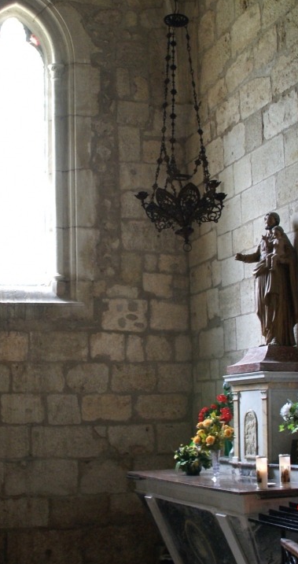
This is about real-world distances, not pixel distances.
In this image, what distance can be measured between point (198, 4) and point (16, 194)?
2.42 metres

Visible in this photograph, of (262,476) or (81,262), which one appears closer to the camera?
(262,476)

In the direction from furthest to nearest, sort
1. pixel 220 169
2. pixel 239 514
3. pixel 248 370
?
pixel 220 169, pixel 248 370, pixel 239 514

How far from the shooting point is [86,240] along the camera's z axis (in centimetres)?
785

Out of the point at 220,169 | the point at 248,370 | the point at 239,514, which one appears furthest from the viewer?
the point at 220,169

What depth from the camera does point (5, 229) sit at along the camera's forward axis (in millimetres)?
7982

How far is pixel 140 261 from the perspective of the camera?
8021 millimetres

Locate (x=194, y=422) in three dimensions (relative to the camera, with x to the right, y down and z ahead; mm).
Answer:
(400, 1231, 7992)

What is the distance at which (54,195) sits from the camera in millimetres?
7980

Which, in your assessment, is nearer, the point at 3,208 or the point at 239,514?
the point at 239,514

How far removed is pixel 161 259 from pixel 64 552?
2.64m

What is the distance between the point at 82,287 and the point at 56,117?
1.60 meters

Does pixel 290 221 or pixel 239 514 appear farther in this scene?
pixel 290 221

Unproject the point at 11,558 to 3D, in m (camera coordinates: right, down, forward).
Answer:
(-1.10, 2.21, 7.22)

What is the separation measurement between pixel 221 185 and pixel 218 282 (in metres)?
0.81

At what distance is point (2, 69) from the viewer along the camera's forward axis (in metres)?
8.20

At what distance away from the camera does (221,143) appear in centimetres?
757

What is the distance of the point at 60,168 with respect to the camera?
26.3ft

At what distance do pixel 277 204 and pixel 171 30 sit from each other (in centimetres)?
266

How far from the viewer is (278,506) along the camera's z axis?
491 centimetres

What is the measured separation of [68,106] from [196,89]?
1.18m

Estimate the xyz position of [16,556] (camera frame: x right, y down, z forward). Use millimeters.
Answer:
(-1061, 2196, 7244)

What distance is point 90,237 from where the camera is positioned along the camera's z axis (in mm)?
7861
